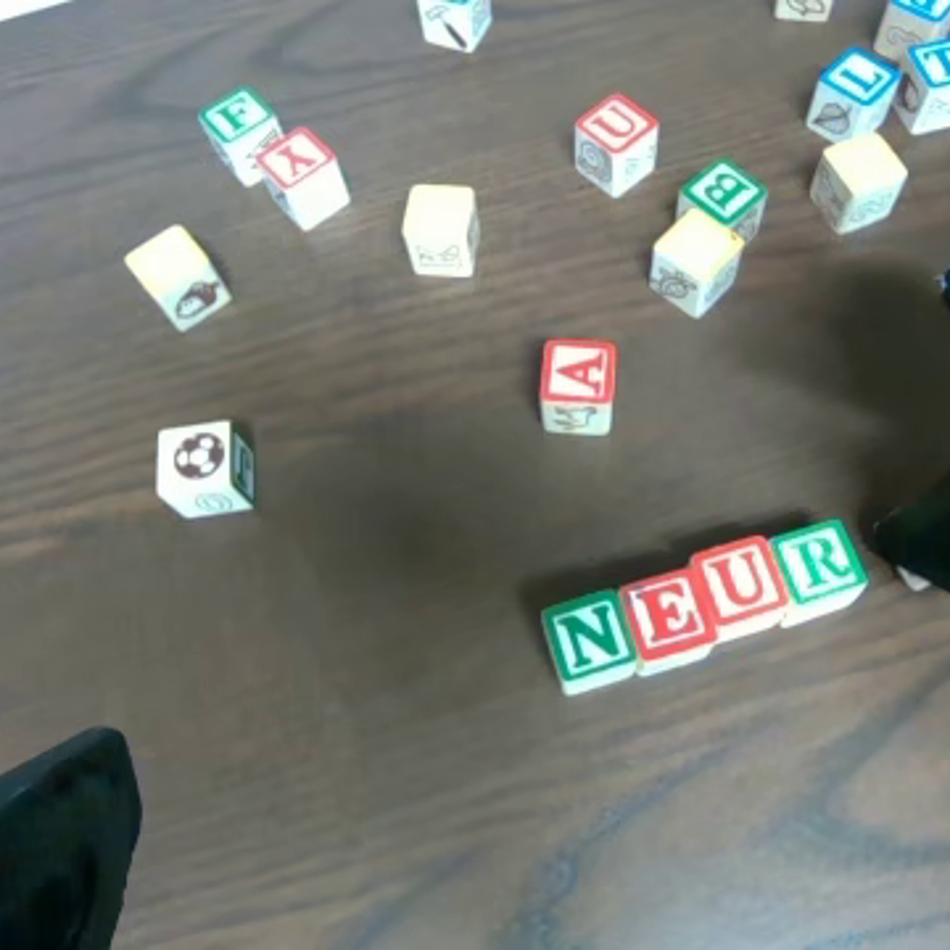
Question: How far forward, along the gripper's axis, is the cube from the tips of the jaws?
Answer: Approx. 0.266 meters

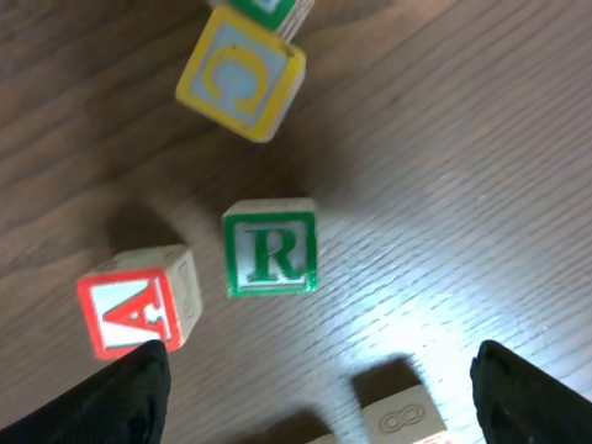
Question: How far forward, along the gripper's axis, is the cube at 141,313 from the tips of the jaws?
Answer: Approx. 0.034 meters

